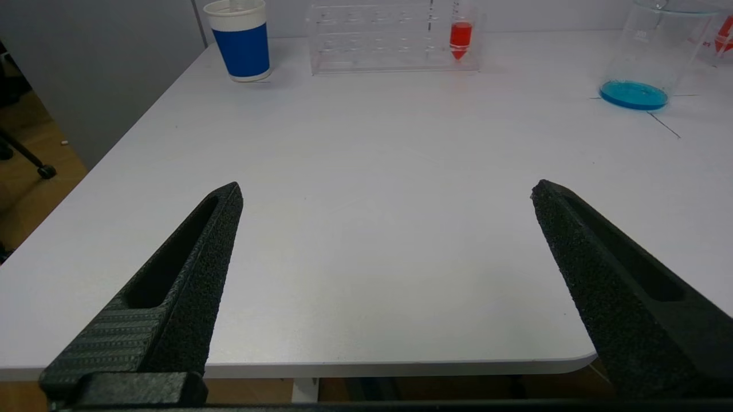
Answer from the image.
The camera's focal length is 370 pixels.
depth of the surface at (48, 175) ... 1.865 metres
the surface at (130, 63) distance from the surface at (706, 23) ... 0.962 metres
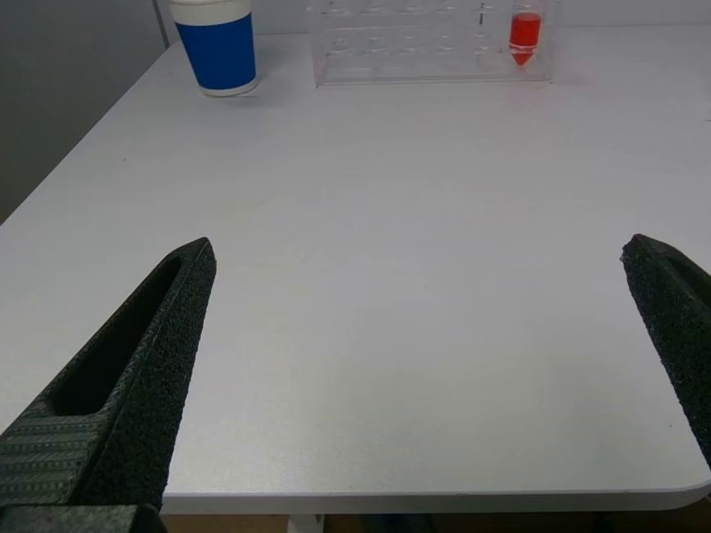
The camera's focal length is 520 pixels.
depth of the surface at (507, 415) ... 0.239 metres
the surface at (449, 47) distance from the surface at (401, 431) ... 0.445 metres
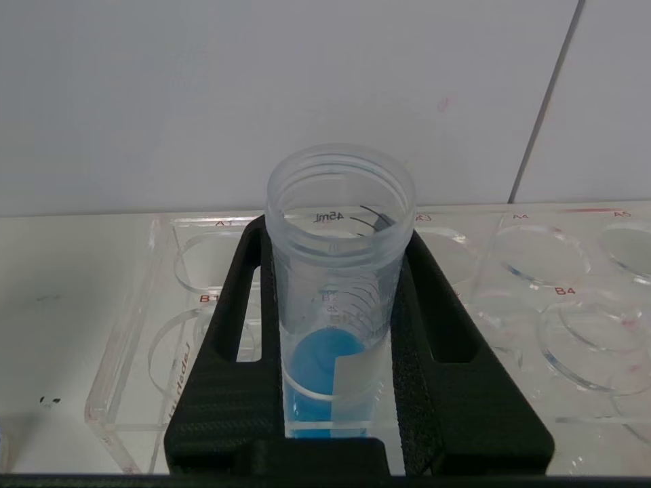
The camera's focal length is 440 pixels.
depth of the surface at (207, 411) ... 0.069 metres
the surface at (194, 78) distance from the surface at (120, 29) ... 0.042 metres
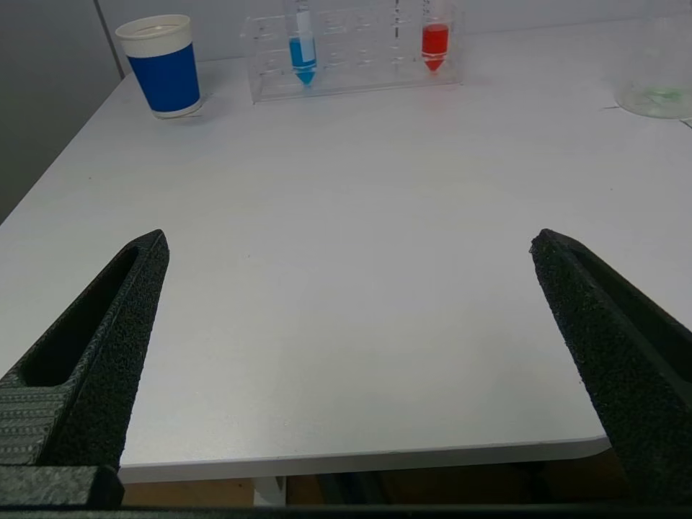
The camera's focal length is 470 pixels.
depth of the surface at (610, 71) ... 0.537 metres
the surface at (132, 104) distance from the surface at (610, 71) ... 0.568 metres
